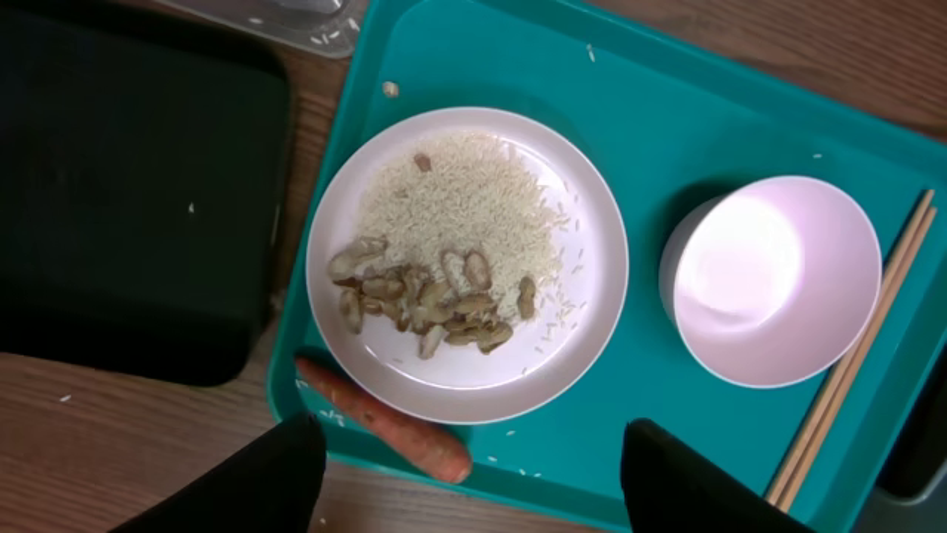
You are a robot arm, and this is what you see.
From the viewpoint of this photo, the teal tray located at x=688, y=126 is 29.2 centimeters away.
The estimated width of the white plate located at x=465, y=387 is 18.6 centimeters.
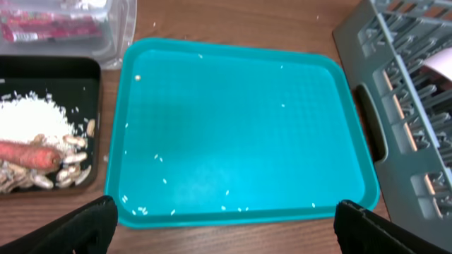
From the viewpoint of this photo, the black tray located at x=65, y=77 is 34.3 centimeters away.
The estimated width of the teal tray located at x=237, y=112 is 41.1 centimeters.
